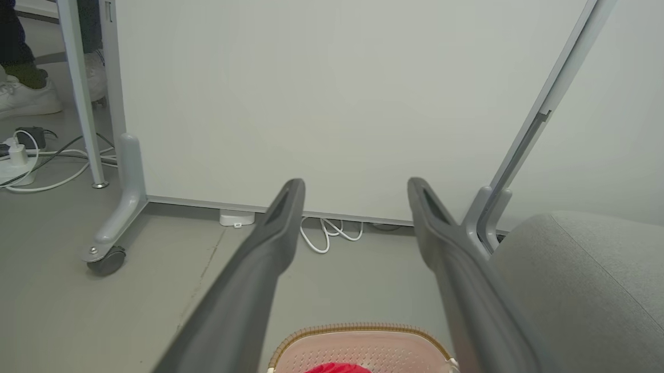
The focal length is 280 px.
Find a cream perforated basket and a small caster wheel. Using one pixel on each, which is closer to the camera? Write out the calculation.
Cream perforated basket: pixel (395, 349), depth ≈ 48.1 cm
Small caster wheel: pixel (105, 267), depth ≈ 54.4 cm
Depths: 48.1 < 54.4
Closer to the camera: cream perforated basket
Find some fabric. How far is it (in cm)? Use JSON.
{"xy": [618, 285], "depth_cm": 42.0}
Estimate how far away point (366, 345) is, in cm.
47.0
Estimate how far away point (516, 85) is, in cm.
69.3
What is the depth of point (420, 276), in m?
0.786
